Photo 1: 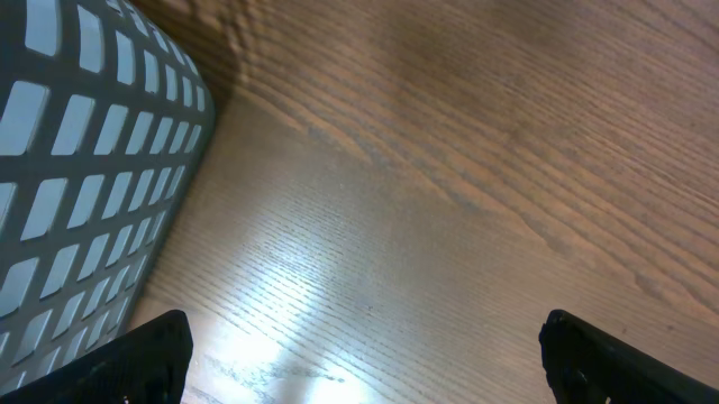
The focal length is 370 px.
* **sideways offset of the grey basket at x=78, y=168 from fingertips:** 11.8 cm to the left
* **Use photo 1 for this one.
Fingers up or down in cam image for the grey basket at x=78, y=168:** up
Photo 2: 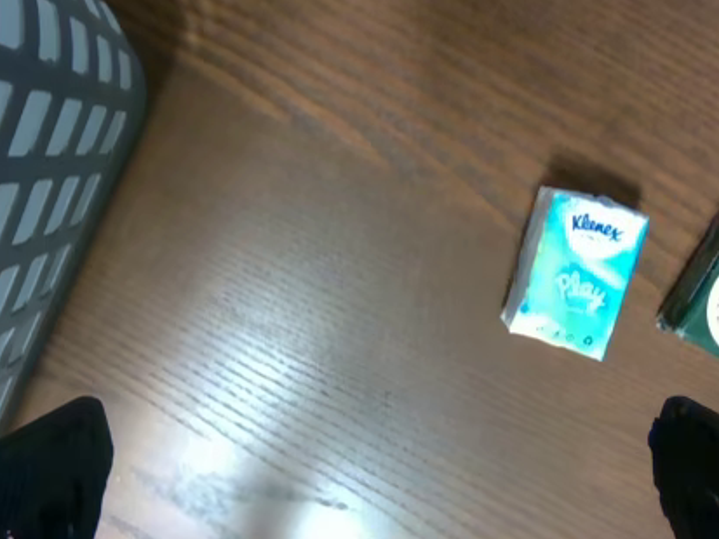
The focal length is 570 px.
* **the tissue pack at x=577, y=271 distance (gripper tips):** 20.5 cm
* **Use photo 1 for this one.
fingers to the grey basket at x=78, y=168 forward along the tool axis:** 7.0 cm
